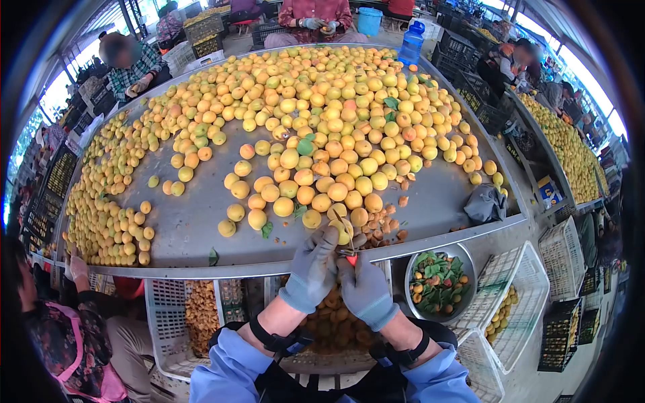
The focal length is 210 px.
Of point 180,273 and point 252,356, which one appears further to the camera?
point 180,273

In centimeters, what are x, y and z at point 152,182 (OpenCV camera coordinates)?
(-55.2, -10.3, 50.3)

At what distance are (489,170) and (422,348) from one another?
60.8cm

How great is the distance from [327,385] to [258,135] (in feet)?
3.273

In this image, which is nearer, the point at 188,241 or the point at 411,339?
the point at 411,339

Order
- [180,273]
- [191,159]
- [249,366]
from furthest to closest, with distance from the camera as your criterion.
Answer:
[191,159] → [180,273] → [249,366]

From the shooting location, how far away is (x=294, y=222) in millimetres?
477

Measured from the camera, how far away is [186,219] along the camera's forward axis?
1.595 feet

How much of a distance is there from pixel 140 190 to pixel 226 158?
367 millimetres

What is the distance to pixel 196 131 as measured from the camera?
0.542m

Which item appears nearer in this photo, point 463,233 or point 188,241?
point 463,233

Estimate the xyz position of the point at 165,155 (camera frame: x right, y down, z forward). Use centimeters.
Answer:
(-56.0, -21.3, 56.9)

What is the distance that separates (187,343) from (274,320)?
80.8 centimetres

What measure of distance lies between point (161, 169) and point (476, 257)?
4.817 ft

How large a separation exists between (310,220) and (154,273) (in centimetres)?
42.4

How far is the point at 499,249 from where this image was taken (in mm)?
846

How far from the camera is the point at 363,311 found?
28.7 cm

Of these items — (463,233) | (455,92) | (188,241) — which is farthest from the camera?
(455,92)

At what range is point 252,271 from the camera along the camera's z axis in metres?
0.389

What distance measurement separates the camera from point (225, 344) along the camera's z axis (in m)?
0.265

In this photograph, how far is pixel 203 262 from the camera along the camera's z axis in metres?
0.445

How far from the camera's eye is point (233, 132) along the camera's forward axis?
600 millimetres

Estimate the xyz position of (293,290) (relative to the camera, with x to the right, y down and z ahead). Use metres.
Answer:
(-0.040, 0.111, 0.287)
